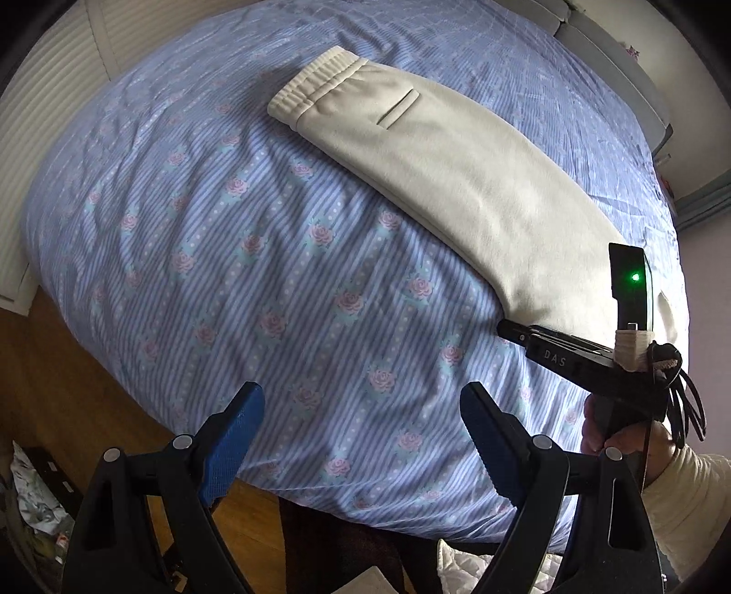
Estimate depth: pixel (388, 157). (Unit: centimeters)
23.4

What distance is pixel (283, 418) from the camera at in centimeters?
21.2

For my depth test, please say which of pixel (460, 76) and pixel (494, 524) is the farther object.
pixel (460, 76)

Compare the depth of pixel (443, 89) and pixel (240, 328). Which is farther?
pixel (443, 89)

